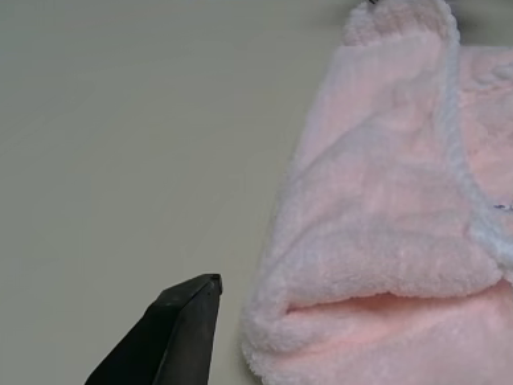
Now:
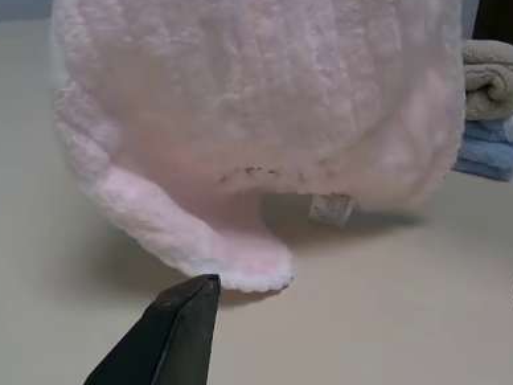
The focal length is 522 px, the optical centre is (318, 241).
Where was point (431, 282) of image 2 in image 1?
[285, 85]
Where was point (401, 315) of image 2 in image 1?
[264, 114]
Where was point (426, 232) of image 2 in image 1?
[275, 49]
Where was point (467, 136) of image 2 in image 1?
out of view
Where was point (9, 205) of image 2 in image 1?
out of view
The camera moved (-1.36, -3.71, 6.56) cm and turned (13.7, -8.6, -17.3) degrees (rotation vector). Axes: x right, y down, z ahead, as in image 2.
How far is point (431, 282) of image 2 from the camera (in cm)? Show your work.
Match in image 1: (285, 85)
Lens distortion: small
With the camera's turn undone = (285, 85) rotated by (-13.7, 8.6, 17.3) degrees = (390, 221)
Disparity in y = 221 − 282 = -61 px
Pixels from centre = 221 − 241 = -20 px
Depth = (focal length × move down − pixels from centre × move ahead) ÷ disparity = (522 × (-3.71) − (-20) × 6.56) ÷ (-61) = (-1936.62 − (-131.2)) ÷ (-61) = -1805.42 ÷ (-61) = 29.6 cm
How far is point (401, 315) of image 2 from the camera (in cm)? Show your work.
Match in image 1: (264, 114)
Lens distortion: small
With the camera's turn undone = (264, 114) rotated by (-13.7, 8.6, 17.3) degrees = (363, 241)
Disparity in y = 241 − 315 = -74 px
Pixels from centre = 241 − 241 = 0 px
Depth = (focal length × move down − pixels from centre × move ahead) ÷ disparity = (522 × (-3.71) − 0 × 6.56) ÷ (-74) = (-1936.62 − 0) ÷ (-74) = -1936.62 ÷ (-74) = 26.2 cm
